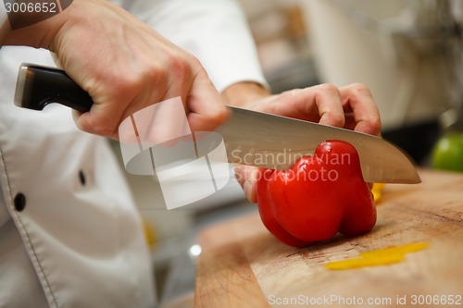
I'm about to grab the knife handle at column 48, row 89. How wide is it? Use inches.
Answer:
It's about 1.1 in across.
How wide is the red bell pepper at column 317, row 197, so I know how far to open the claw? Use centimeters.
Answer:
It measures about 8.5 cm.
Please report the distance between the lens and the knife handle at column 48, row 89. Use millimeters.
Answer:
495 mm or so.
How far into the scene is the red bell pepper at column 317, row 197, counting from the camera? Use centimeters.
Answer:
Its depth is about 56.0 cm.
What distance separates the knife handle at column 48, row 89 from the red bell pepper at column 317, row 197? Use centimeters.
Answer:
About 21.6 cm, straight-line.
